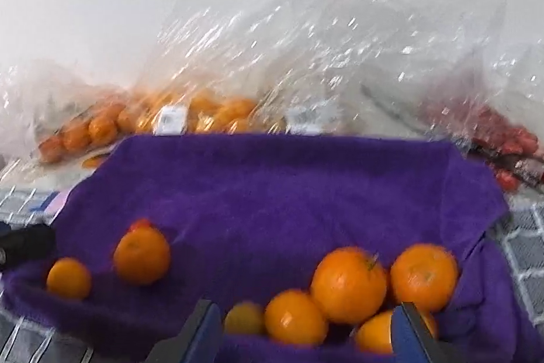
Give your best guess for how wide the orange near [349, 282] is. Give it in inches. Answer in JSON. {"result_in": 1.6}
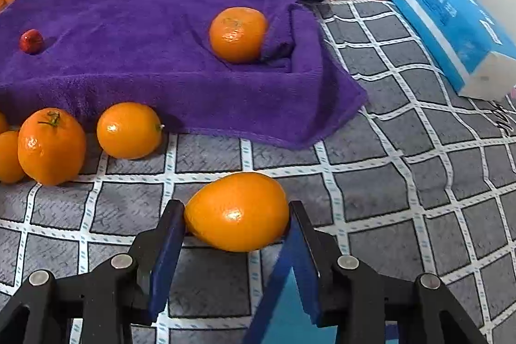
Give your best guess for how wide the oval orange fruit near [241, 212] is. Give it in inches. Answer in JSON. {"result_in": 1.5}
